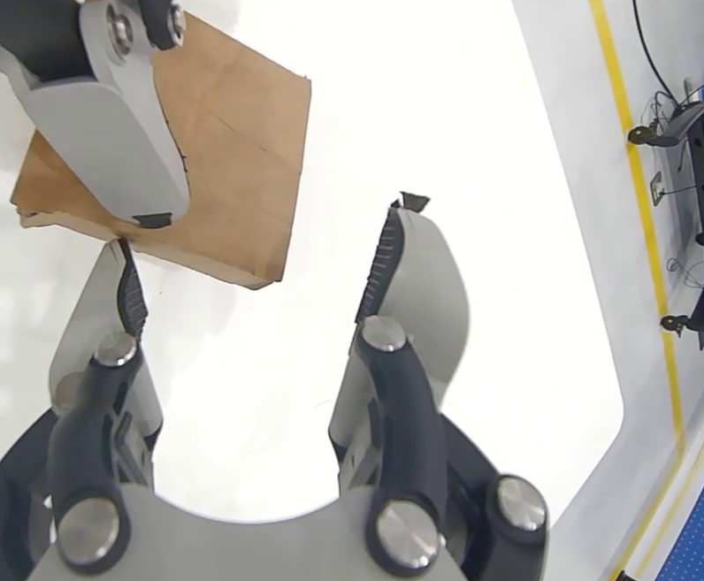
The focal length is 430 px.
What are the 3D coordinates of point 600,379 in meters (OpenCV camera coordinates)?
(0.263, 0.097, 0.522)

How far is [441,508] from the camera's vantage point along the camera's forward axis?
0.069 metres

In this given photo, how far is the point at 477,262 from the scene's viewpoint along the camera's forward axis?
359 mm

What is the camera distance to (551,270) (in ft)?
1.387

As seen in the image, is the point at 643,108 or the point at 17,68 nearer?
the point at 17,68

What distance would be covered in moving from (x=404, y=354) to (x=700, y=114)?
2.401 meters

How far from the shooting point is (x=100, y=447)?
6.7 centimetres

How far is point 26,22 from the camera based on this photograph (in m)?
0.048

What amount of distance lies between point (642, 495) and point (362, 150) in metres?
3.088

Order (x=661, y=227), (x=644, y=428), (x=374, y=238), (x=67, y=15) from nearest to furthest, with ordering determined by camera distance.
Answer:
(x=67, y=15) < (x=374, y=238) < (x=661, y=227) < (x=644, y=428)

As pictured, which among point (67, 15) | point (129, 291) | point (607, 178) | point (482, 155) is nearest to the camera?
point (67, 15)

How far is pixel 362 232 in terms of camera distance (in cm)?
28.3

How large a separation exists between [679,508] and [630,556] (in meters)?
0.415

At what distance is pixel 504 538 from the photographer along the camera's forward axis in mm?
74

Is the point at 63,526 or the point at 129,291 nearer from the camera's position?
the point at 63,526

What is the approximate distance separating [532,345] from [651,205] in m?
2.063

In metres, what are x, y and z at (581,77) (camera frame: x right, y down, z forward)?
(0.821, -0.762, 1.600)

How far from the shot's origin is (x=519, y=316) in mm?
408

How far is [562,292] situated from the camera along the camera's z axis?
1.450 feet

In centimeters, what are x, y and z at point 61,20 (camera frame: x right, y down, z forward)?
(-4.2, -3.9, 5.0)

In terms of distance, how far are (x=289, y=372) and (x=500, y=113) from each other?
25.5 centimetres

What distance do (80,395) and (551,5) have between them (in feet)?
5.979

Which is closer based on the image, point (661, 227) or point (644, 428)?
point (661, 227)
